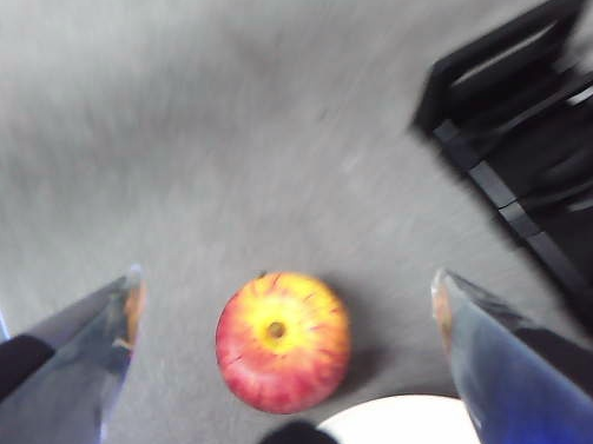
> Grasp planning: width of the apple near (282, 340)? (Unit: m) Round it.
approx. 0.07 m
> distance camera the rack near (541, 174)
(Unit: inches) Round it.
approx. 13 in
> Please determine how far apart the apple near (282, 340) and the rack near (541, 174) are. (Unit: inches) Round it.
approx. 8 in
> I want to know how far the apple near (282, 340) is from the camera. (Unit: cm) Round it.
approx. 25 cm
